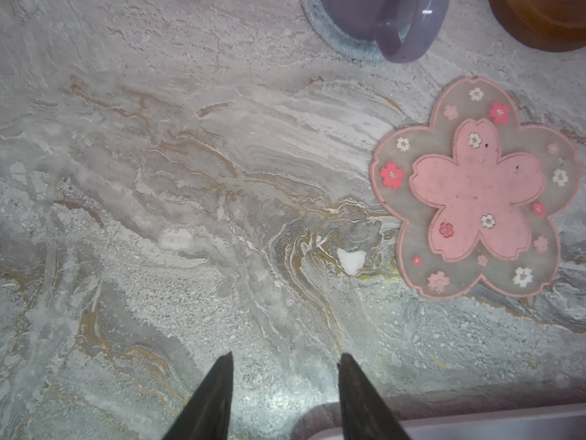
Input: To aim at the light blue crocheted coaster at [338, 40], where should the TCP go, across and up or down? Give it in cm.
Output: Right 4.1 cm, up 11.5 cm.
Input: The tray at [514, 429] sideways from the fingers: how far? Give it in cm.
Output: Right 16.7 cm.
Input: How far in the gripper's pointing direction does the light blue crocheted coaster at [338, 40] lie beyond the fingertips? Give it in cm.
Output: 15.9 cm.
Input: how far ahead along the gripper direction is the tray at [514, 429]
Give it in cm.
Output: 3.8 cm.
Input: To aim the TCP right at the tray at [514, 429], is that up or down in the image?
Output: Down.
